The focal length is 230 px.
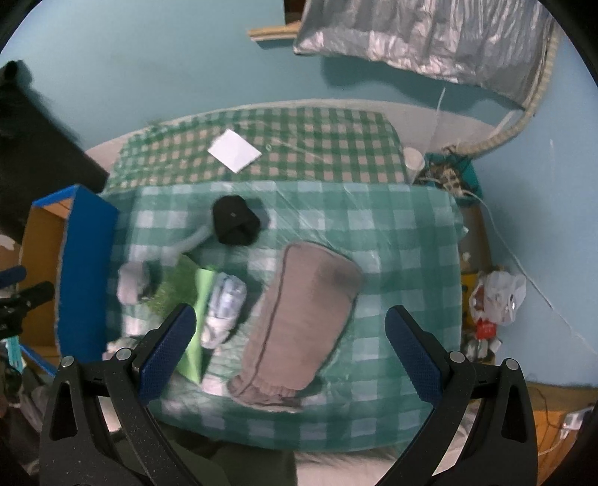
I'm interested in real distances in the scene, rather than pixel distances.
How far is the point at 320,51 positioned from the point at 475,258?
47.36 inches

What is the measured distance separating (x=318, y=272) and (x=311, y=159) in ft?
1.847

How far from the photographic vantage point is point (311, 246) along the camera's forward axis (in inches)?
11.26

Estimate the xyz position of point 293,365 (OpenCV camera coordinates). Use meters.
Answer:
(0.004, 0.130, 0.217)

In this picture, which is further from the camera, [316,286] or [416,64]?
[416,64]

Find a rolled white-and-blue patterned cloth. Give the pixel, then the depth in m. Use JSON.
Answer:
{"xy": [226, 299], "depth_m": 0.243}

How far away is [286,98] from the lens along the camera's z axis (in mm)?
731

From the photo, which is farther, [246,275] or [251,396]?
[246,275]

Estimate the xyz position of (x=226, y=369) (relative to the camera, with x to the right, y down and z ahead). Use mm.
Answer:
(-84, 168, 263)

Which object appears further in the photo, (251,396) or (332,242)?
(332,242)

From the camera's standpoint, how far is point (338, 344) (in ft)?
0.870

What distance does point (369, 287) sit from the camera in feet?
0.929

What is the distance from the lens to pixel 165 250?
0.315m

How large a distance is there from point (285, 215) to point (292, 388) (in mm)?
222

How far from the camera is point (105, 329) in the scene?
280 mm

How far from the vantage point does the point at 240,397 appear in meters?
0.198

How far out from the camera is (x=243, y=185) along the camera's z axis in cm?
33.7

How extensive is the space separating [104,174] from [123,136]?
38.5 centimetres
